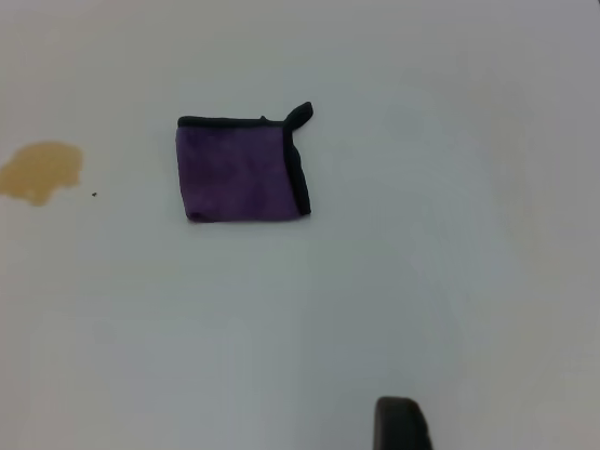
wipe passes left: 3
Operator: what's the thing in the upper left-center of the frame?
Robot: folded purple cloth with black edging
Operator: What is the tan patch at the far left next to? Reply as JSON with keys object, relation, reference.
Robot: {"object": "tan patch", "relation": "next to", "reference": "small dark speck"}
Operator: how far between the stain at [36, 172] and the rag at [239, 170]
Reply in plain English.
Robot: Around 186 millimeters.
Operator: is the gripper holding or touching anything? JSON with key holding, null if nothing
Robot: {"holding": null}
Operator: How much distance separates the camera from the rag at [239, 170]? Reply in plain English.
Robot: About 596 millimeters from the camera.
Operator: is the stain at [36, 172] thinner than 60 millimeters across
Answer yes or no.
Robot: No.
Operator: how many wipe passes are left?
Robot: 3 passes
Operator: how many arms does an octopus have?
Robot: eight
